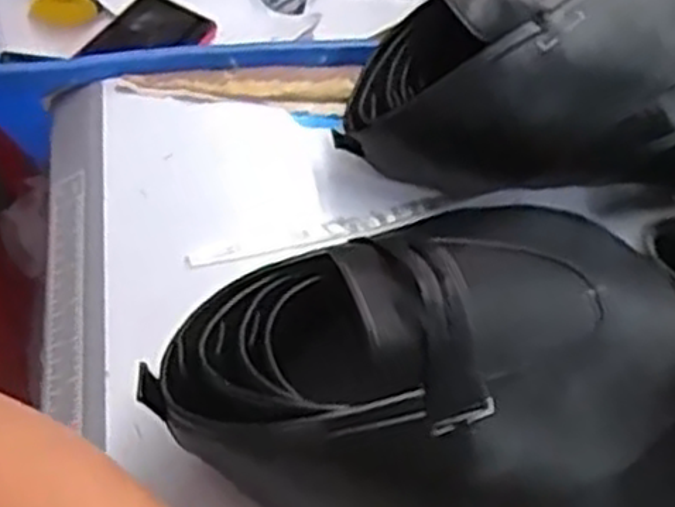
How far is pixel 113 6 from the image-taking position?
2.861 ft

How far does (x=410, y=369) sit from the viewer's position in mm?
434

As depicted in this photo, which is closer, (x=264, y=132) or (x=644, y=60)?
(x=644, y=60)

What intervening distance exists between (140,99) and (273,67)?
0.10 meters

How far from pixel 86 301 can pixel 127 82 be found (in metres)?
0.18

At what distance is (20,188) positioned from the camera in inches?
43.34

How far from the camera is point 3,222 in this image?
111.3cm

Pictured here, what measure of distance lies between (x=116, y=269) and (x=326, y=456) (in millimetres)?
186

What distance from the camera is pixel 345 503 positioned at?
0.44m

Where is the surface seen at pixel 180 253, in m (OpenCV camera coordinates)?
(-0.093, 0.000, 0.569)

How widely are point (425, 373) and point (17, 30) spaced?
2.035ft

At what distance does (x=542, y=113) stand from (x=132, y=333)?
263 millimetres

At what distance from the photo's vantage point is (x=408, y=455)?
1.421 ft

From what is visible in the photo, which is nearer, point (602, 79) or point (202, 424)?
point (202, 424)

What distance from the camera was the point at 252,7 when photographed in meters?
0.93

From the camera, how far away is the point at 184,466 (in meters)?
0.48

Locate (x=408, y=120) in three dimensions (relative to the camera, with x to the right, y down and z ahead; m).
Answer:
(0.041, -0.078, 0.580)

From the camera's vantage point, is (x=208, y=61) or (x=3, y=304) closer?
(x=208, y=61)

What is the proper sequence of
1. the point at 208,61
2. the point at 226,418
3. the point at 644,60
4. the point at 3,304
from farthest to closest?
the point at 3,304 → the point at 208,61 → the point at 644,60 → the point at 226,418

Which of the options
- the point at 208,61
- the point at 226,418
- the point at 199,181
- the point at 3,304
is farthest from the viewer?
the point at 3,304

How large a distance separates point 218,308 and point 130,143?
203mm

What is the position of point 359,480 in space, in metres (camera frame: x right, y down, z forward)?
(0.009, 0.100, 0.438)

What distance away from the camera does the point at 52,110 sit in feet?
2.18
